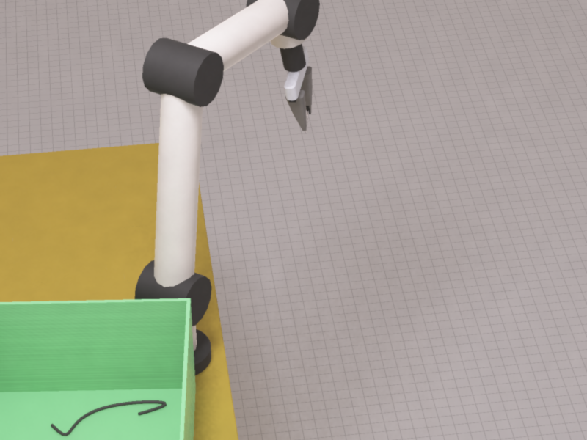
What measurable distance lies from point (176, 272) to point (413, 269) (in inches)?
68.47

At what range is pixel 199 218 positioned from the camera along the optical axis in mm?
4294

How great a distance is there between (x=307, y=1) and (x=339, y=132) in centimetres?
209.0

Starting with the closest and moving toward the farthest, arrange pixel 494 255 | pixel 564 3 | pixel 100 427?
pixel 100 427
pixel 494 255
pixel 564 3

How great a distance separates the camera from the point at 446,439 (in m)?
4.825

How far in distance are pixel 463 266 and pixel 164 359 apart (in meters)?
1.772

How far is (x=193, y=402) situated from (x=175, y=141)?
50.6 cm

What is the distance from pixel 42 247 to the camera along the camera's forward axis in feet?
13.830

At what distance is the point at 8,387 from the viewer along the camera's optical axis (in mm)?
3818

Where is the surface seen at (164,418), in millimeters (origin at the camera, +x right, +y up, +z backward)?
(-246, -380, -3755)

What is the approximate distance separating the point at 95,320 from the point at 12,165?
85.6cm

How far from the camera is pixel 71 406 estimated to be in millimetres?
3787

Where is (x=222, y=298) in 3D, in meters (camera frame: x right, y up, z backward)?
(-0.191, -0.213, -5.296)

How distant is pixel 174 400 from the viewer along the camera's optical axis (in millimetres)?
3798

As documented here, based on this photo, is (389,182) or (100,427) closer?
(100,427)

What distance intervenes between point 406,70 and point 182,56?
2759 mm

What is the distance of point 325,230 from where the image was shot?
18.188 feet

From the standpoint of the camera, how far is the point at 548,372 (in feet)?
16.486

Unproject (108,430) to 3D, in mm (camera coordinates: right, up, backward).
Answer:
(-351, -400, -3730)

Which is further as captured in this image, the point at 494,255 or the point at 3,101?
the point at 3,101

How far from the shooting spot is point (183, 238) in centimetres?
371.0

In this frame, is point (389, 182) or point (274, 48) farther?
point (274, 48)

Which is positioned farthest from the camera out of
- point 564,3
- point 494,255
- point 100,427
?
point 564,3
